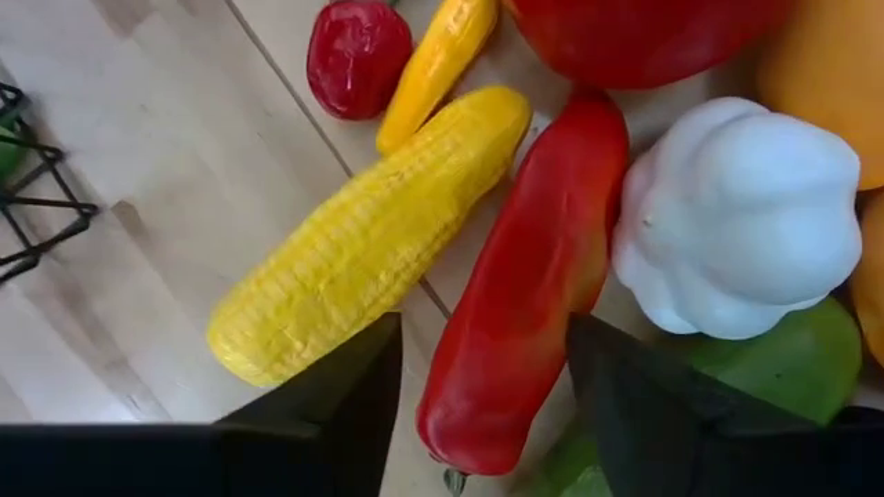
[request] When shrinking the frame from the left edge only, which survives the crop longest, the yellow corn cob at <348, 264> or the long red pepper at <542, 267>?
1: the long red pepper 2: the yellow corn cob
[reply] 1
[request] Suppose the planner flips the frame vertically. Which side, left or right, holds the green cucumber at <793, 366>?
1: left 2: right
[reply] 2
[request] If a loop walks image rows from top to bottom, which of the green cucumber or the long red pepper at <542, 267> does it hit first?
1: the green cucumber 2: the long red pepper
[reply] 2
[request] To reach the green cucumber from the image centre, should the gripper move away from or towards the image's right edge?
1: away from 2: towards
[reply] 2
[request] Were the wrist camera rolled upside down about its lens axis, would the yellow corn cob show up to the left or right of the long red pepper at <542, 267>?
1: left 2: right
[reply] 2
